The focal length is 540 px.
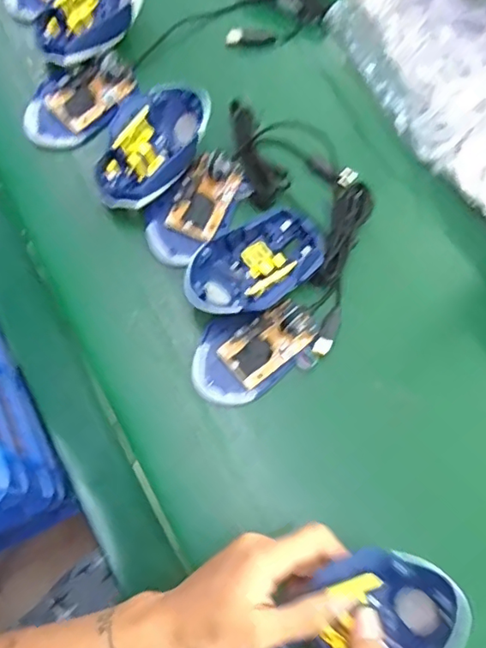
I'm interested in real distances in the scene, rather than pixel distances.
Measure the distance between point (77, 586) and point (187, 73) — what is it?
0.514m

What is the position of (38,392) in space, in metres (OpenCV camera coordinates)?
(-0.174, 0.060, 0.449)

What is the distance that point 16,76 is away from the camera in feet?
1.812

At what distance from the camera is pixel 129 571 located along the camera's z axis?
14.43 inches

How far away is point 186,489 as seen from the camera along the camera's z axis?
16.35 inches

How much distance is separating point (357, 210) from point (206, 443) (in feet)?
0.803

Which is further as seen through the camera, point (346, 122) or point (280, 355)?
point (346, 122)

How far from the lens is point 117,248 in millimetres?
498

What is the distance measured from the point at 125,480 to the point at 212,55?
418mm

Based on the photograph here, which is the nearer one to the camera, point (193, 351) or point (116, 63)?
point (193, 351)

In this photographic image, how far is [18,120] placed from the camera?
53.0 centimetres

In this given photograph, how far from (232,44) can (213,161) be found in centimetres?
15.2

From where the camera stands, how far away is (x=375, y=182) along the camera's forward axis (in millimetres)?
564

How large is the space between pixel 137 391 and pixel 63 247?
15.2 centimetres

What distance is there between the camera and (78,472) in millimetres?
413

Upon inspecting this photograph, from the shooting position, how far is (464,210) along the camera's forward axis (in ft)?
1.791

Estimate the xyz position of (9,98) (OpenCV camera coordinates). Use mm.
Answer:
(-221, -206, 543)

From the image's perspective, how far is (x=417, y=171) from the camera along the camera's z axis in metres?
0.554

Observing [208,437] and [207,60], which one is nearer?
[208,437]

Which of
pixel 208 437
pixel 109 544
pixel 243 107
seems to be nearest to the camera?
pixel 109 544

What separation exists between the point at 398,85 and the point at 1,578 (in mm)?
1027

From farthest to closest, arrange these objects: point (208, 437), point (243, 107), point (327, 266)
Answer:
point (243, 107), point (327, 266), point (208, 437)

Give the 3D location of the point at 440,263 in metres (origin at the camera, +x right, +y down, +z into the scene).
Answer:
(0.198, -0.056, 0.563)
